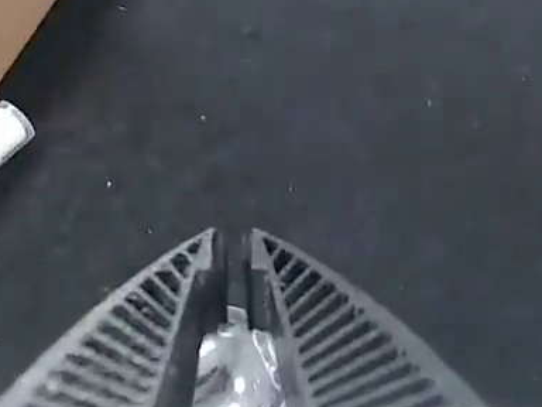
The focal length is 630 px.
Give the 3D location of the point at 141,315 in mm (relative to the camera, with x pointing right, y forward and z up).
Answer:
(-22, 109, -19)

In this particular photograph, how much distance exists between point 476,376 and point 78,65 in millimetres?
187

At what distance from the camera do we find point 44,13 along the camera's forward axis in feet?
0.880

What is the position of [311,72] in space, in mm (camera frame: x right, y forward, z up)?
(17, 259, 54)

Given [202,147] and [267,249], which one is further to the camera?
[202,147]

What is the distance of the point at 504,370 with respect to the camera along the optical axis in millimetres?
205

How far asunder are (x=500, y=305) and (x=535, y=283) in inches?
0.63

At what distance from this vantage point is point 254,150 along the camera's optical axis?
24.1cm

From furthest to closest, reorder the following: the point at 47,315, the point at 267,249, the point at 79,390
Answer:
the point at 47,315 → the point at 267,249 → the point at 79,390

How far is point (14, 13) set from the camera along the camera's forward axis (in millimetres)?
249

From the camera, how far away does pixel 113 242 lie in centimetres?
22.1

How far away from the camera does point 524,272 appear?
0.725 ft

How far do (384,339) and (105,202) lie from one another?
149 millimetres

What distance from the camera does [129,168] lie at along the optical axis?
23.5 centimetres

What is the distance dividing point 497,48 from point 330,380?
216 millimetres

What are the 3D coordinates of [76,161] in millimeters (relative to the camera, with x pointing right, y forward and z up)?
(-71, 235, 15)

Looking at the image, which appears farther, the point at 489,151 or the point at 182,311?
the point at 489,151

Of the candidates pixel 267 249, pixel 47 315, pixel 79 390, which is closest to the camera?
pixel 79 390

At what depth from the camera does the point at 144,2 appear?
0.275 metres

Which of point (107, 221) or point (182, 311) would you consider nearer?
point (182, 311)

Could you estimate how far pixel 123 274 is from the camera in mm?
216

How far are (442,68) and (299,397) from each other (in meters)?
0.200
